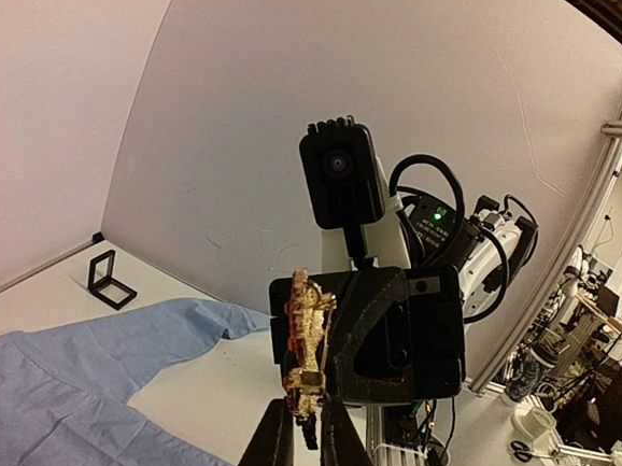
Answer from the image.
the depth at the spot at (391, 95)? Estimated at 68.2 centimetres.
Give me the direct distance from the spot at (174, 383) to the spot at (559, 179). About 85.6 centimetres apart.
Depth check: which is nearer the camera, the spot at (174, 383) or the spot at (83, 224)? I'd say the spot at (174, 383).
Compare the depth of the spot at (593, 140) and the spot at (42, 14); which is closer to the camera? The spot at (42, 14) is closer to the camera.
